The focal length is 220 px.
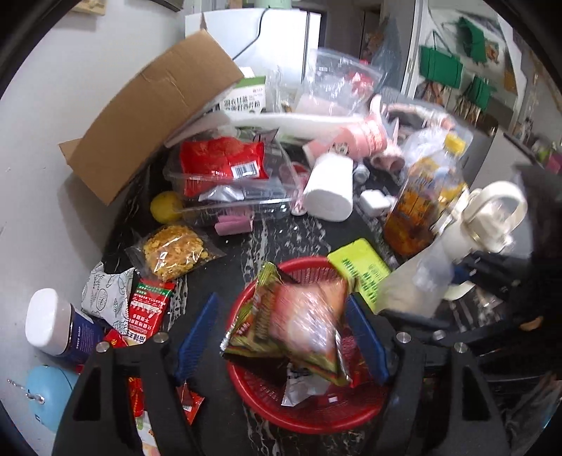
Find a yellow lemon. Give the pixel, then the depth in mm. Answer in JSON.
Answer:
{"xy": [165, 207], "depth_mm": 296}

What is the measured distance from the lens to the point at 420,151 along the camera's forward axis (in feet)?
1.327

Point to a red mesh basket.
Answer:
(309, 414)

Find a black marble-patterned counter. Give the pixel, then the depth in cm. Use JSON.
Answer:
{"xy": [281, 239], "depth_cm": 32.5}

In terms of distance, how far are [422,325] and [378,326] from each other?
1.97 inches

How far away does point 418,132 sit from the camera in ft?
1.401

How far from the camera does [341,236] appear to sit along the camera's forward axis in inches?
13.19

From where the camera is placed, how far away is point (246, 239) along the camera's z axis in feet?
1.052

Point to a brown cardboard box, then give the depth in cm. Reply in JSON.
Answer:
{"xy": [151, 109], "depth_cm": 17.3}

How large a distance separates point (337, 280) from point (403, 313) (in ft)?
0.174

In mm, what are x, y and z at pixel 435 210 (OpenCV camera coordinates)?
(205, -35, 229)

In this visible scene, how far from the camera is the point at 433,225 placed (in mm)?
245

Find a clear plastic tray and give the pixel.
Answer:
(228, 196)

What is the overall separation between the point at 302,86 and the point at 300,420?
0.572 metres

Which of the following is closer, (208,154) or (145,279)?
(145,279)

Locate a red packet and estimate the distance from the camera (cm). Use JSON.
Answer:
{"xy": [221, 158], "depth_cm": 31.9}

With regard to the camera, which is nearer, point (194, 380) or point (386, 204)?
point (194, 380)

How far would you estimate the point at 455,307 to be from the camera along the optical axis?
0.246 meters

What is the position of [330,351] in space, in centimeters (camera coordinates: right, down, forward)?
(3.0, 6.8, 11.3)

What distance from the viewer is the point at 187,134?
0.267 m

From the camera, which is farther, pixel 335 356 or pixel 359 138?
pixel 359 138

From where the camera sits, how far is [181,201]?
11.84 inches

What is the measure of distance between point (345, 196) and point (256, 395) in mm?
286
